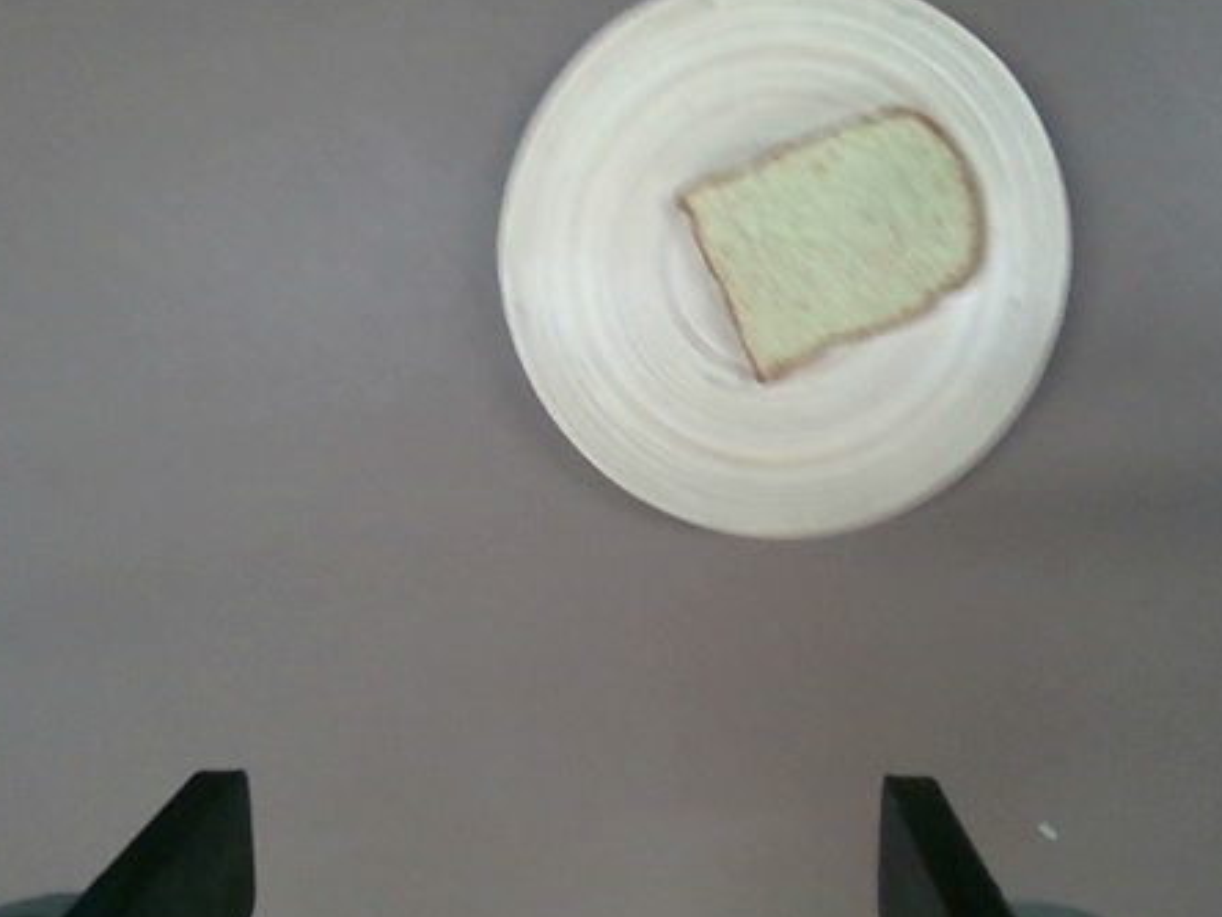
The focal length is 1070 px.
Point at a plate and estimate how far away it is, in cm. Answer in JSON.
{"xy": [681, 430], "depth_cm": 61.6}
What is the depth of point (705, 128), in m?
0.595
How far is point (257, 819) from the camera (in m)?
0.709
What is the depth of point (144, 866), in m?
0.123
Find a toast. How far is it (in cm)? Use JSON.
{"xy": [838, 238], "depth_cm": 57.7}
